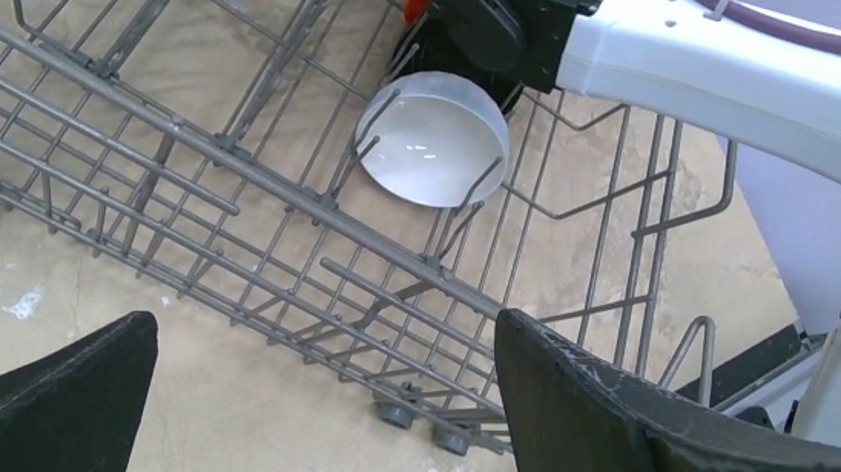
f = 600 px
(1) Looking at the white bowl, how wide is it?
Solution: 119 mm.
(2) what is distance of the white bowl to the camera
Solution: 459 mm.
